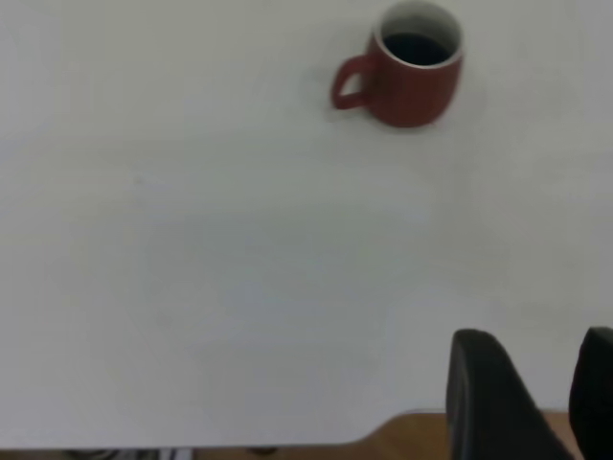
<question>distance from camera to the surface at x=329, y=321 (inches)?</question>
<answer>19.5 inches</answer>
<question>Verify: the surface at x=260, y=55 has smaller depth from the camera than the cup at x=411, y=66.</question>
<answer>no</answer>
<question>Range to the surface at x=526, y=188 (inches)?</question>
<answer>21.6 inches</answer>
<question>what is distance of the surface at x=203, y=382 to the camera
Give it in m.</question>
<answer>0.475 metres</answer>
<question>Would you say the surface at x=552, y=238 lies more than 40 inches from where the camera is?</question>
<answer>no</answer>
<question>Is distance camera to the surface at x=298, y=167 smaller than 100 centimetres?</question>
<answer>yes</answer>
